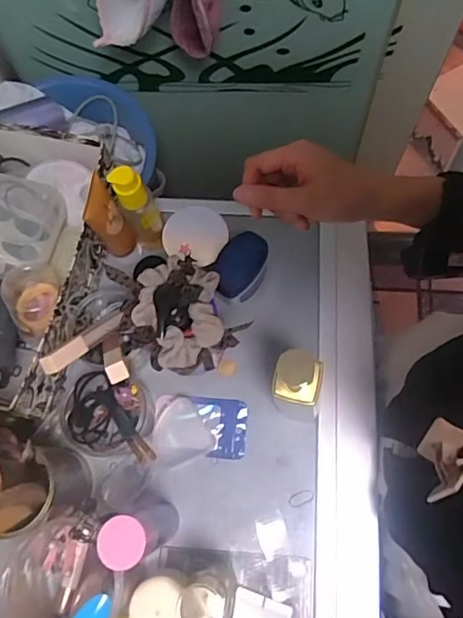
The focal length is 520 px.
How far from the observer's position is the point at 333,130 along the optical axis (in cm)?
109.4

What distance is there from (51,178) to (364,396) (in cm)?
42.0

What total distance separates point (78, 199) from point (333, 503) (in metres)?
0.423

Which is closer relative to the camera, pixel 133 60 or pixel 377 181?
pixel 377 181

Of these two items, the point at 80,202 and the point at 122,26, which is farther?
the point at 122,26

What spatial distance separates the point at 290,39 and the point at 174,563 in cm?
78.8

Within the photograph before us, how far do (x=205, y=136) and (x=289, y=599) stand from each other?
865 millimetres

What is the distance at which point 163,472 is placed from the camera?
54.4 centimetres

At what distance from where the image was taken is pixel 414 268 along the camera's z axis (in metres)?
0.438

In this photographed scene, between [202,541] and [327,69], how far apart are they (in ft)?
2.602

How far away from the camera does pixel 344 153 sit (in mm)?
1188

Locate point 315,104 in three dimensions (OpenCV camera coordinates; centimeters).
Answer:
(16.9, -41.1, 100.5)

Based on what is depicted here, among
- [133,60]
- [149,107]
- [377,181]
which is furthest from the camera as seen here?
[149,107]

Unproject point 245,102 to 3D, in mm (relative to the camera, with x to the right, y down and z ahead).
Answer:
(28, -414, 998)

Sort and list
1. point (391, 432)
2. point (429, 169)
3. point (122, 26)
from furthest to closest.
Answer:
1. point (429, 169)
2. point (122, 26)
3. point (391, 432)

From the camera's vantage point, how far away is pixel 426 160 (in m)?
1.608

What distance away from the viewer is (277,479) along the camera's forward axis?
0.543 m

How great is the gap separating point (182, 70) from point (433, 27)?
45.2cm

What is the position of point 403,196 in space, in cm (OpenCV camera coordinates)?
(14.1, -9.4, 41.7)

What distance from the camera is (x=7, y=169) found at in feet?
2.087

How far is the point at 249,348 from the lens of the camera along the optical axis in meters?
0.579

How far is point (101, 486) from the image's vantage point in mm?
548
